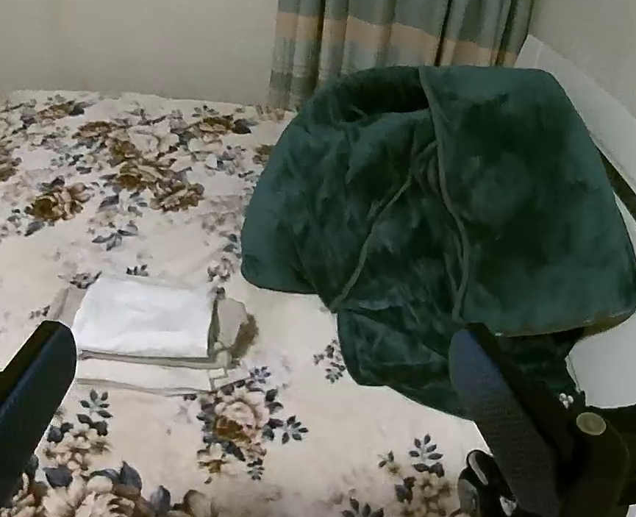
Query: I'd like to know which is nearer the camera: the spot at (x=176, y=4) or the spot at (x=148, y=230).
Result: the spot at (x=148, y=230)
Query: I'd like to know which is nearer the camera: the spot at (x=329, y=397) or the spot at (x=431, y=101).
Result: the spot at (x=329, y=397)
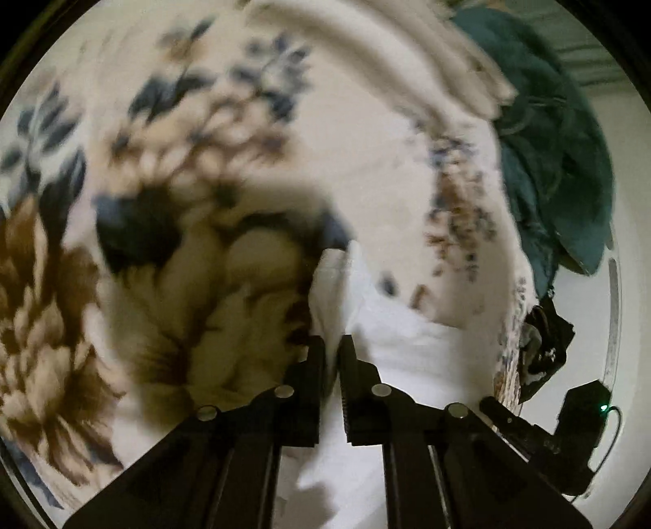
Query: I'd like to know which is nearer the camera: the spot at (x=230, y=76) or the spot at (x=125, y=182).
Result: the spot at (x=125, y=182)
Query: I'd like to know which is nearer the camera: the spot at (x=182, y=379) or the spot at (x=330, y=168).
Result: the spot at (x=182, y=379)
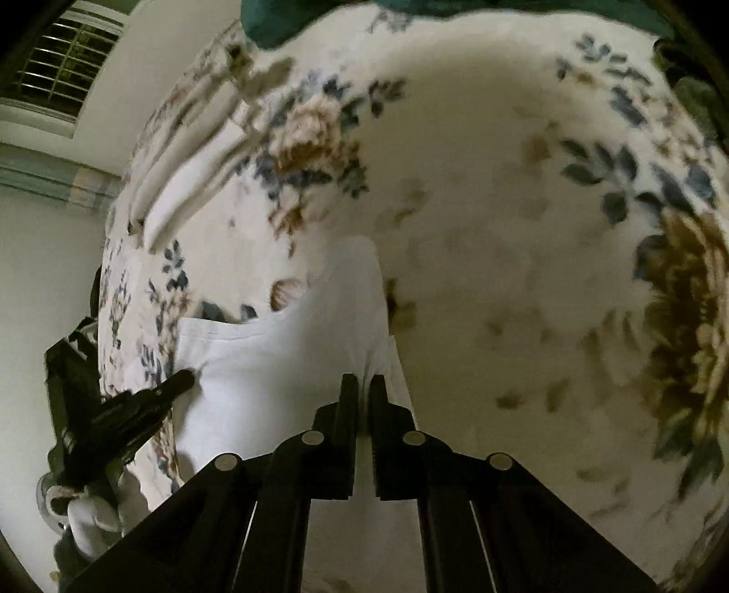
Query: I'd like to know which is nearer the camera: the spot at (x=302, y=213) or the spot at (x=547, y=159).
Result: the spot at (x=547, y=159)
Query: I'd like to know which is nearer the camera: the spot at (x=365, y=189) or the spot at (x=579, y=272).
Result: the spot at (x=579, y=272)
